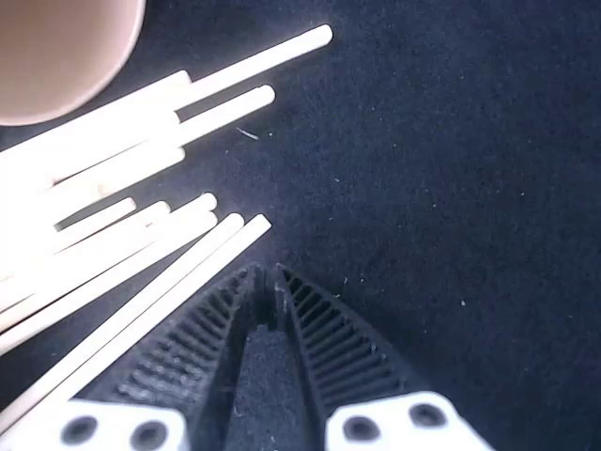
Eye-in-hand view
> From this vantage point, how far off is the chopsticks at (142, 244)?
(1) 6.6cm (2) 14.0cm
2
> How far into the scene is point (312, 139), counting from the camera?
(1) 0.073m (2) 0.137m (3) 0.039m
2
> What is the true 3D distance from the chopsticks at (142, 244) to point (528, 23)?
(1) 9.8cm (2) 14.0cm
2
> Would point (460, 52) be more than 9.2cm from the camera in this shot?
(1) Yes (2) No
1
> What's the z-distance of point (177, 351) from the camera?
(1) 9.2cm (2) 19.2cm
1
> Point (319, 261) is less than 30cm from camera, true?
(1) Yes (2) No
1
